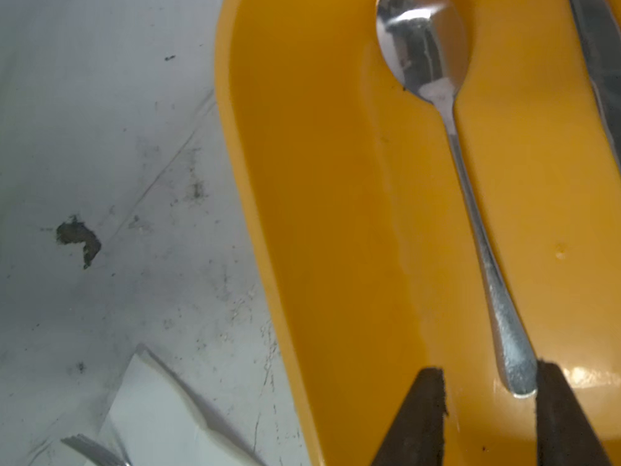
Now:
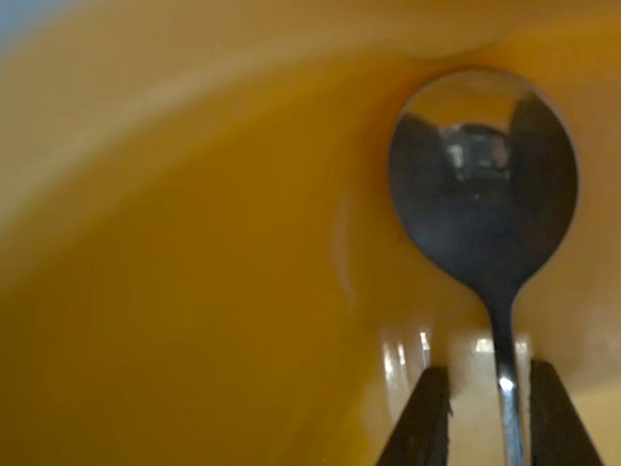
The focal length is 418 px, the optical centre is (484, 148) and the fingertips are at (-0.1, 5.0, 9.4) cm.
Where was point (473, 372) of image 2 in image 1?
[442, 154]
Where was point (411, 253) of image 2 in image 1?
[401, 90]
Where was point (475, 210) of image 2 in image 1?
[429, 56]
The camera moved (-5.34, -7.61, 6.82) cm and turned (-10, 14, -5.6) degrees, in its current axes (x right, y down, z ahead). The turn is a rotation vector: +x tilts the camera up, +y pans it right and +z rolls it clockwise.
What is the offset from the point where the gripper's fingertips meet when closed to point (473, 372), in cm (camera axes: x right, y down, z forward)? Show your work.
In image 1: (442, 154)
Lens distortion: small
Corrected for the turn = (442, 154) rotated by (10, -14, 5.6) degrees = (336, 69)
Parallax in y = 69 - 372 = -303 px
Pixels from centre = 69 - 148 = -79 px
Depth = (focal length * move down - pixels from centre * move ahead) / parallax = (418 * (-7.61) - (-79) * 6.82) / (-303) = (-3180.98 - (-538.78)) / (-303) = -2642.2 / (-303) = 8.7 cm
Right of the camera: about -0.2 cm
Down from the camera: about 4.4 cm
Offset = (right, down, depth) - fingertips = (-0.2, 4.4, 8.7) - (-0.1, 5.0, 9.4) = (-0.1, -0.6, -0.7) cm
Between the fingers? yes
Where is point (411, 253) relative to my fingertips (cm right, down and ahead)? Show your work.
In image 1: (401, 90)
Lens distortion: small
Corrected for the turn = (401, 90) rotated by (10, -14, 5.6) degrees = (291, -10)
Parallax in y = -10 - 253 = -263 px
Pixels from centre = -10 - 148 = -158 px
Depth = (focal length * move down - pixels from centre * move ahead) / parallax = (418 * (-7.61) - (-158) * 6.82) / (-263) = (-3180.98 - (-1077.56)) / (-263) = -2103.42 / (-263) = 8.0 cm
Right of the camera = (x - centre x) * depth / focal length = (411 - 484) * 8.0 / 418 = -1.4 cm
Down from the camera = (y - centre y) * depth / focal length = (253 - 148) * 8.0 / 418 = 2.0 cm
Offset = (right, down, depth) - fingertips = (-1.4, 2.0, 8.0) - (-0.1, 5.0, 9.4) = (-1.3, -3.0, -1.4) cm
Between the fingers? no
